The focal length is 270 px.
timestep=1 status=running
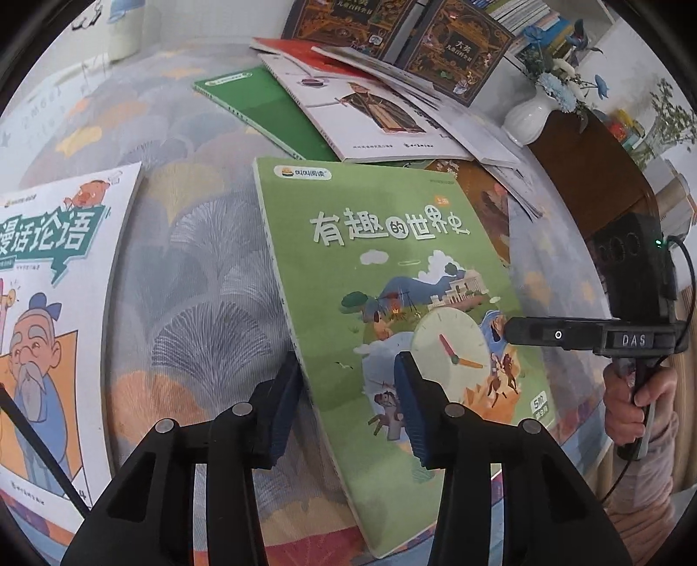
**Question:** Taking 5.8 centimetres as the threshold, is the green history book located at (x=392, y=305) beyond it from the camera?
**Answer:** yep

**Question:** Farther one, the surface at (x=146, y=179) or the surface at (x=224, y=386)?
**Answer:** the surface at (x=146, y=179)

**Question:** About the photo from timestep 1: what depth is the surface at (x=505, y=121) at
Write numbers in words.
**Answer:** forty-seven centimetres

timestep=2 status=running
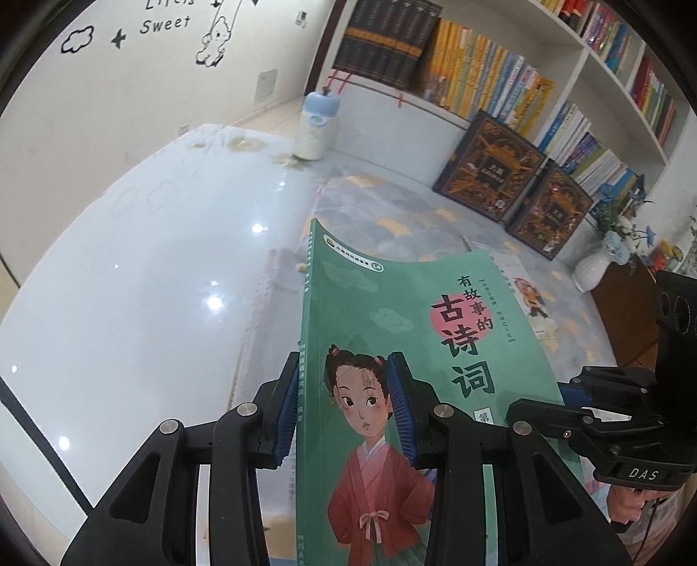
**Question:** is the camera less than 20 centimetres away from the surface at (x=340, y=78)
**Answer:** nope

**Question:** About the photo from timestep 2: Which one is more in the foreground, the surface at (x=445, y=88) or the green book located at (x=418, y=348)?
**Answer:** the green book located at (x=418, y=348)

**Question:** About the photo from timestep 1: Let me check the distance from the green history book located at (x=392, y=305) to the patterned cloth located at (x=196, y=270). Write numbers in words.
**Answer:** ten centimetres

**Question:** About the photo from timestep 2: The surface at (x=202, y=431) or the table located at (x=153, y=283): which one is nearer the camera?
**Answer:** the surface at (x=202, y=431)

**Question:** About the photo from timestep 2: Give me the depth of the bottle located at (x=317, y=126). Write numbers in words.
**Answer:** forty-one centimetres

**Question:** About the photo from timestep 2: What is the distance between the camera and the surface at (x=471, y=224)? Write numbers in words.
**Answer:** fifty-three centimetres

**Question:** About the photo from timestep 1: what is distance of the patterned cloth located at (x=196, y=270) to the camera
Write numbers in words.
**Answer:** twelve centimetres

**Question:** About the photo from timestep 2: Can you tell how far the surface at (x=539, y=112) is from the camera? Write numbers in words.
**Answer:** forty-one centimetres

